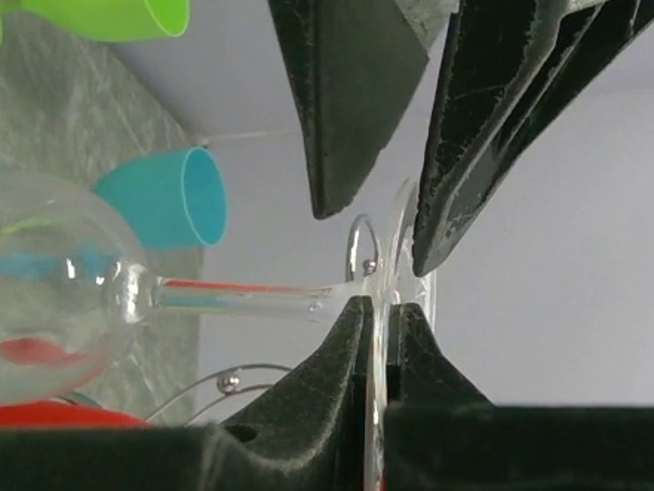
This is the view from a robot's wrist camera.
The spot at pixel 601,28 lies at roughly 0.165 metres from the camera.
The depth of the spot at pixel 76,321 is 0.187 metres.
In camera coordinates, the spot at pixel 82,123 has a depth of 0.681 metres.
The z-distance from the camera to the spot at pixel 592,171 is 0.829 metres.
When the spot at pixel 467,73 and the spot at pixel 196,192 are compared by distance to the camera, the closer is the spot at pixel 467,73.
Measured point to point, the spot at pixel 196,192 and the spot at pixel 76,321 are 0.395 metres apart.
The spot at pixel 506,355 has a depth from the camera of 0.784 metres.
